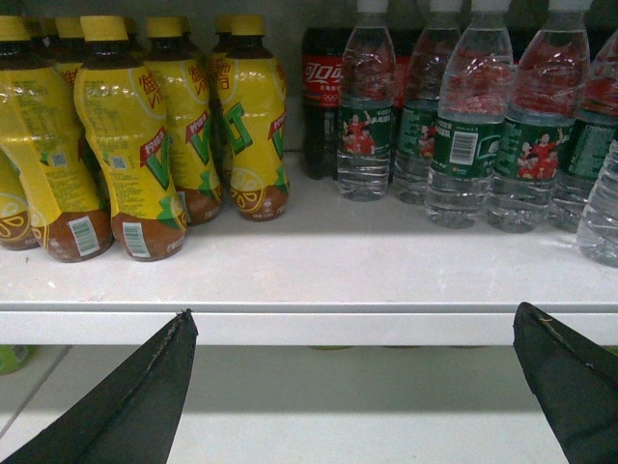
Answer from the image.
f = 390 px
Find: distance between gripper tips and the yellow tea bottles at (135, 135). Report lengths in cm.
~28.0cm
